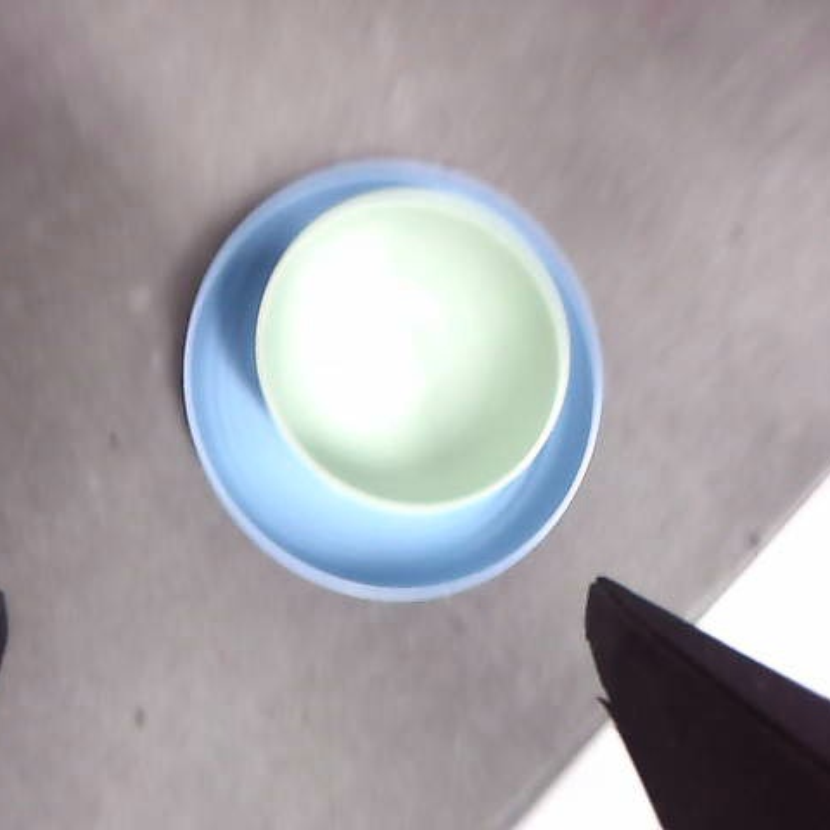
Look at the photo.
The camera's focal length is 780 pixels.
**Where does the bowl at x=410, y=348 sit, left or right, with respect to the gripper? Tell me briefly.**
Right, as far as I can tell.

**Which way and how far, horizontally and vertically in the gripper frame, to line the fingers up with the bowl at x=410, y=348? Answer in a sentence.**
To center the bowl at x=410, y=348 on the tool axis, the gripper moves 54 millimeters to the right and 35 millimeters down.

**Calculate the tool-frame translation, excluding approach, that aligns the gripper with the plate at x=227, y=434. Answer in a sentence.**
Move 35 millimeters to the left and 66 millimeters down.

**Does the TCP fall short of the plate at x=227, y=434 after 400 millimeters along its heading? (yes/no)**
no

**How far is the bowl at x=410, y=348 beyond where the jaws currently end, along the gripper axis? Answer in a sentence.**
It's 274 millimeters.

